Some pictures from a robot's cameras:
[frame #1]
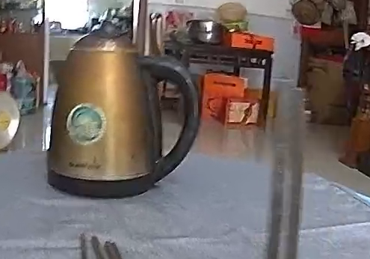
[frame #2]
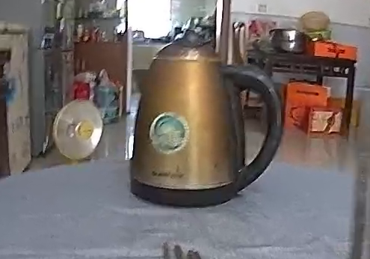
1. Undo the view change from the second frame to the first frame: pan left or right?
left
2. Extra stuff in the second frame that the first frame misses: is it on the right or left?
left
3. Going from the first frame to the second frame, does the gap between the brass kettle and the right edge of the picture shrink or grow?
shrink
